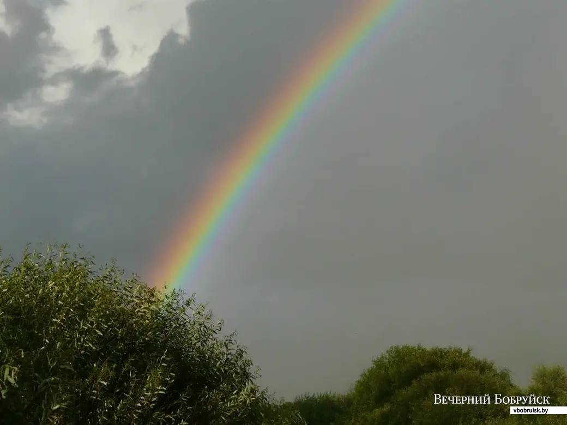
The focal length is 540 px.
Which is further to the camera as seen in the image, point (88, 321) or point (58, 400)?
point (88, 321)

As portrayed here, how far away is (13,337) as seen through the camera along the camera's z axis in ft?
44.6

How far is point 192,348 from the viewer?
19.2m

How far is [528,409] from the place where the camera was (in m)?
40.5

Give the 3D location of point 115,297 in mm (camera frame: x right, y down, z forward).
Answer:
(-5709, 2887, 18344)

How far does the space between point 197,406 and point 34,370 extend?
241 inches

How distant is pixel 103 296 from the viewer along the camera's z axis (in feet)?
56.6

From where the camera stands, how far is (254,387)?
18.8 metres

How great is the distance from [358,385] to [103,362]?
42.2 meters

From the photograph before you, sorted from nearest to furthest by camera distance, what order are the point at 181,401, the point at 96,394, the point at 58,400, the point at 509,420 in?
1. the point at 58,400
2. the point at 96,394
3. the point at 181,401
4. the point at 509,420

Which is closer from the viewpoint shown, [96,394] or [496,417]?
[96,394]

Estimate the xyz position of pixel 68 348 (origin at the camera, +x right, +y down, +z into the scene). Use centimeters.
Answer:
(-566, 358, 1417)

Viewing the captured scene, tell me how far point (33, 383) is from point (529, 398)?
44.4 metres

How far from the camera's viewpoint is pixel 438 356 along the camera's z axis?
167 ft

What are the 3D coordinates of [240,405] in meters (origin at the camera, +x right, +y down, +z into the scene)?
(-1.37, 6.09, 17.03)

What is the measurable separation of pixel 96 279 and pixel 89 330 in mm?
3353

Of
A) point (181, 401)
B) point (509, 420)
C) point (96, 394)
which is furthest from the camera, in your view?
point (509, 420)

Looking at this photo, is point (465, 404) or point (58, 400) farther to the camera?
point (465, 404)

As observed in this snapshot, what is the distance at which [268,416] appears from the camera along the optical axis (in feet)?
64.3

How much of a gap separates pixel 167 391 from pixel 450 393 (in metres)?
34.1

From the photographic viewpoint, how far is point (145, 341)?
57.4 ft

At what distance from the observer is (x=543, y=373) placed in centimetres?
5147

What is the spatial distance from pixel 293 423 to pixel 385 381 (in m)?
32.8
